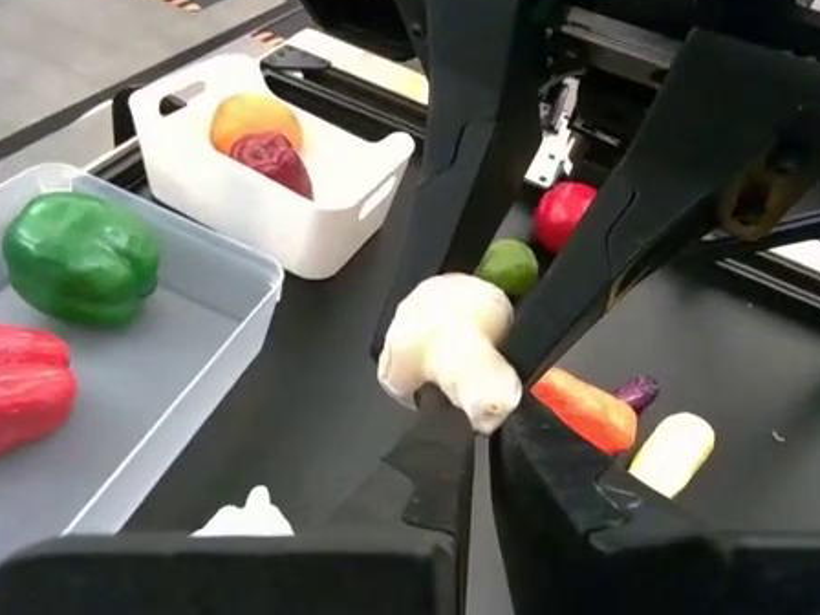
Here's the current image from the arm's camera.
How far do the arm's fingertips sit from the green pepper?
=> Around 32.7 cm.
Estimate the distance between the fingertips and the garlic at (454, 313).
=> Around 1.9 cm.
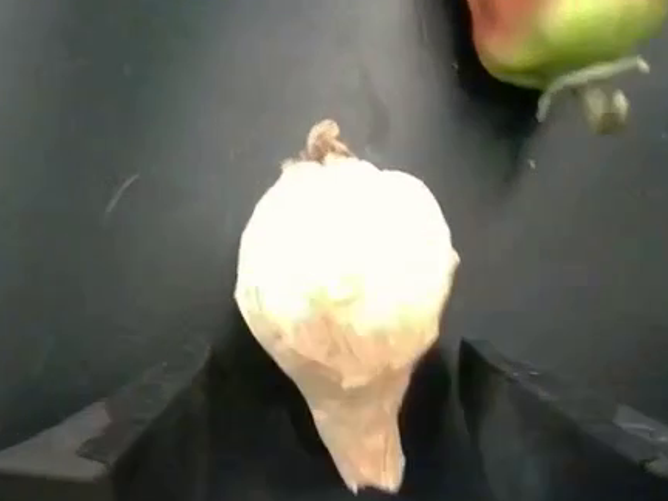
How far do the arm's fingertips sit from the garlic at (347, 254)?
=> Around 4.4 cm.
